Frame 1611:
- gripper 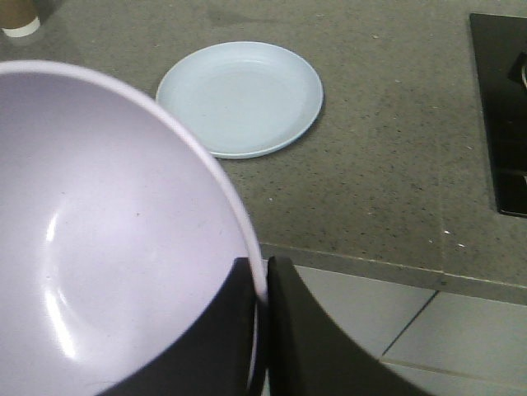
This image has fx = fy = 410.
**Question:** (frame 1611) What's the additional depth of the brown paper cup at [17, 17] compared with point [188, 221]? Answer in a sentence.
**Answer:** The brown paper cup at [17, 17] is more remote from the camera than point [188, 221] by 51.3cm.

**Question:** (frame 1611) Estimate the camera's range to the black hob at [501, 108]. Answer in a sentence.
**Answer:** The black hob at [501, 108] is at a depth of 55.1cm.

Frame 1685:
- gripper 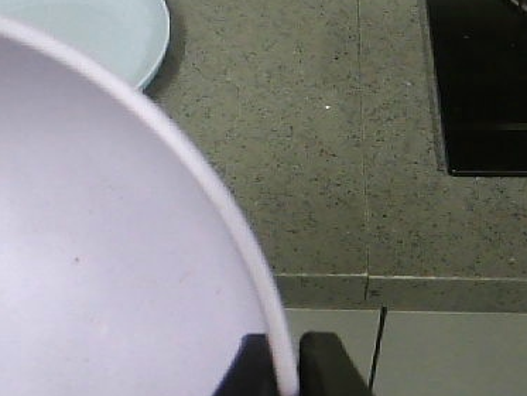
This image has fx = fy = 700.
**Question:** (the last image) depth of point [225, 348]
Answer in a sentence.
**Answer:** Point [225, 348] has a depth from the camera of 14.3cm.

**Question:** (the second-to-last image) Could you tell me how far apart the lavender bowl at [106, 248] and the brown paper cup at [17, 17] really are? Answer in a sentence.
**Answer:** Taking depth into account, the lavender bowl at [106, 248] and the brown paper cup at [17, 17] are 66.7cm apart.

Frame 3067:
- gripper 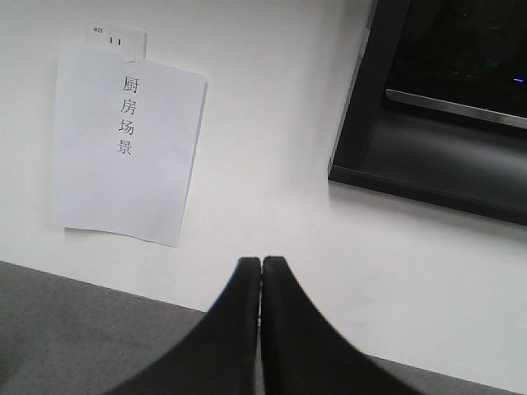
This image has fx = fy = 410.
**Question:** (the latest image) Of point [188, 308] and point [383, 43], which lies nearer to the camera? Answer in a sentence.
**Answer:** Measured from the camera, the closer of point [188, 308] and point [383, 43] is point [383, 43].

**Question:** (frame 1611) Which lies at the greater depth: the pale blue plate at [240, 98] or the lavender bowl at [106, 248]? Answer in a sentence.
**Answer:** Out of the pale blue plate at [240, 98] and the lavender bowl at [106, 248], the one further from the camera is the pale blue plate.

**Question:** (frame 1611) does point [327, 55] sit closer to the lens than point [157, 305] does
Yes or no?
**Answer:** No

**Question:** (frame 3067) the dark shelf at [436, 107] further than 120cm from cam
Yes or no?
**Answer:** No

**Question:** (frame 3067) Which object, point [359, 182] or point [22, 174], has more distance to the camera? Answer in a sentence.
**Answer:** Of point [359, 182] and point [22, 174], the one farther from the camera is point [22, 174].

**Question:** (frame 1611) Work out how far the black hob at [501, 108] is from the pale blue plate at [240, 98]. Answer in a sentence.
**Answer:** distance from the black hob at [501, 108] to the pale blue plate at [240, 98] is roughly 35.1cm

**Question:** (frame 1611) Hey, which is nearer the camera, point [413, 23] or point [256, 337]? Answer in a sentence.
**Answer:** Between point [413, 23] and point [256, 337], the one that comes first in depth is point [256, 337].

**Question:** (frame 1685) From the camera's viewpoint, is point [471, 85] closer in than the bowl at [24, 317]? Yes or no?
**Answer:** No

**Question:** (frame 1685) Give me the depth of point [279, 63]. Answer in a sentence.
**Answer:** Point [279, 63] lies at roughly 58.2cm from the camera.

